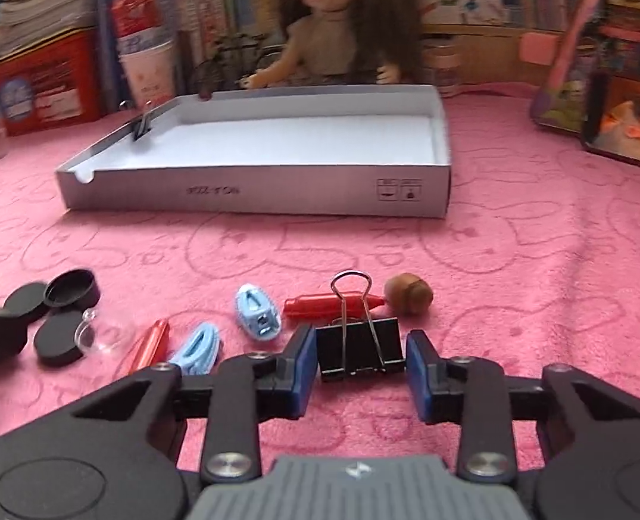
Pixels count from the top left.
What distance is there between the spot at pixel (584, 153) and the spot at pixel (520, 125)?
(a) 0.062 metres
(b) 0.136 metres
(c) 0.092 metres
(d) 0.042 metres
(c)
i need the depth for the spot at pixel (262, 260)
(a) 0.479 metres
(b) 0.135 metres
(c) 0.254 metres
(c)
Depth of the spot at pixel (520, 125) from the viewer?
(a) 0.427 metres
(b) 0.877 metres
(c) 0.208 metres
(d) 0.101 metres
(a)
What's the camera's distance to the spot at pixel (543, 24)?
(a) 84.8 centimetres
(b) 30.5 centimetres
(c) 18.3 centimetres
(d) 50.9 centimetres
(d)
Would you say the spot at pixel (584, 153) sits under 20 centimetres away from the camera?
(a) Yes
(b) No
(b)
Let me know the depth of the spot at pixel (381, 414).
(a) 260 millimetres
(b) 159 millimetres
(b)
